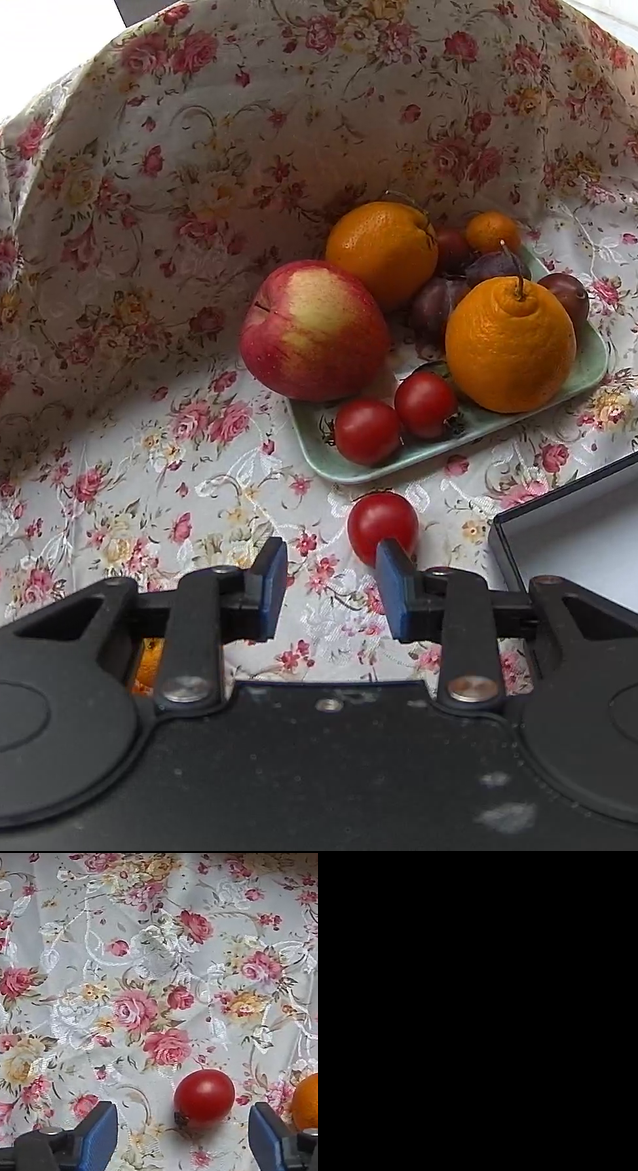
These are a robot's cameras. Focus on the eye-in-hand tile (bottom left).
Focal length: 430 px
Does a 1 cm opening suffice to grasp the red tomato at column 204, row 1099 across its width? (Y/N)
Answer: N.
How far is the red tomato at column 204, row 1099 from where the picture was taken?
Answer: 22.9 cm.
